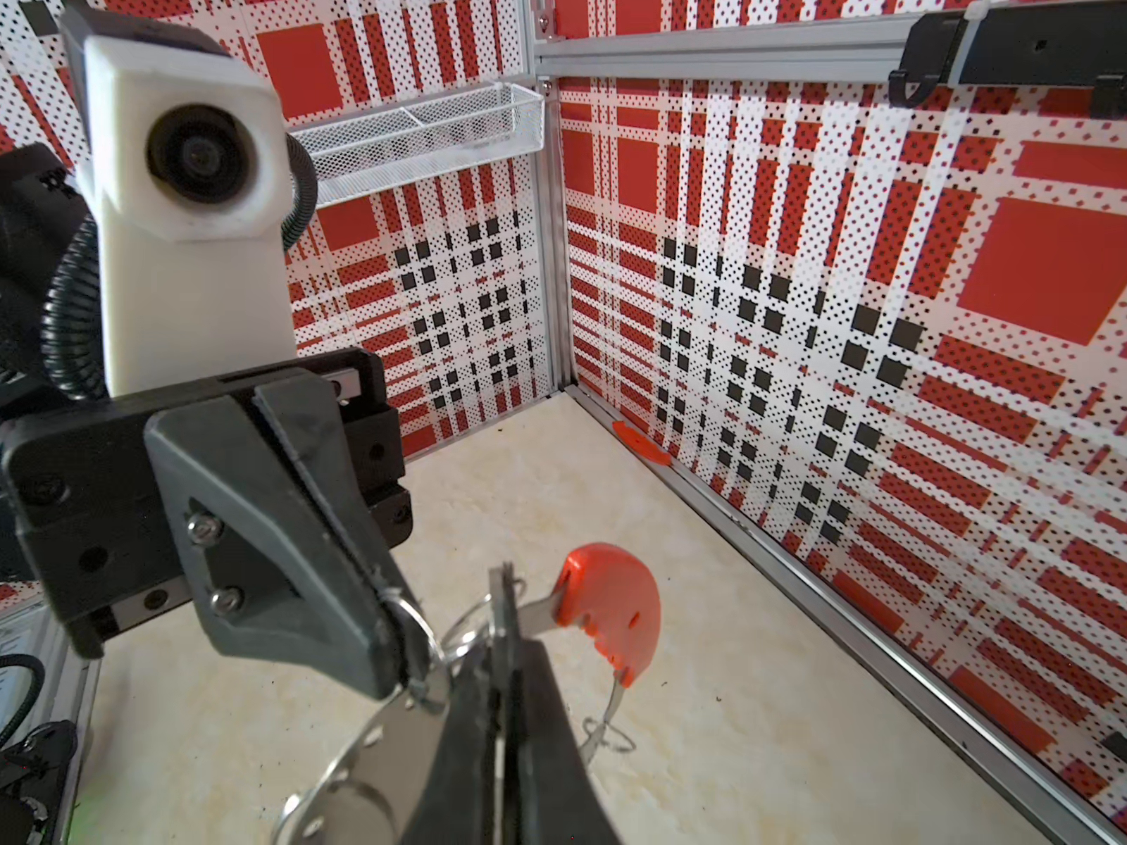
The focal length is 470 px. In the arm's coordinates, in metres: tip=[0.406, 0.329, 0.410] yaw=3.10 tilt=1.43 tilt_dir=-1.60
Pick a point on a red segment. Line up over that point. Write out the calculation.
Red segment: pixel (1042, 283)
Going straight down, the gripper lands at: (497, 683)
Gap right in the picture ~ 0.333 m
Gap up in the picture ~ 0.229 m
Picture right, in the arm's axes = (cos(yaw), sin(yaw)) = (cos(3.10), sin(3.10)) = (-0.999, 0.042)
Picture up, in the arm's axes = (-sin(yaw), cos(yaw)) = (-0.042, -0.999)
Move = gap right * picture right + gap up * picture up = 0.333 * (-0.999, 0.042) + 0.229 * (-0.042, -0.999) = (-0.342, -0.215) m
Target = tip + move = (0.406, 0.329) + (-0.342, -0.215) = (0.064, 0.114) m
Length of the move = sqrt((-0.342)**2 + (-0.215)**2) = 0.404 m
Lined up before moving (within 0.02 m)? 0.404 >= 0.02, so no
